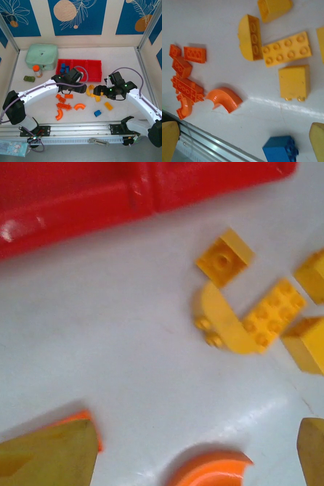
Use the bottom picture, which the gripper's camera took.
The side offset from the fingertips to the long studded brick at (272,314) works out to sixty-five millimetres to the right.
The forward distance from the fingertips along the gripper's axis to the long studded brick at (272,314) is one hundred fifty-four millimetres.
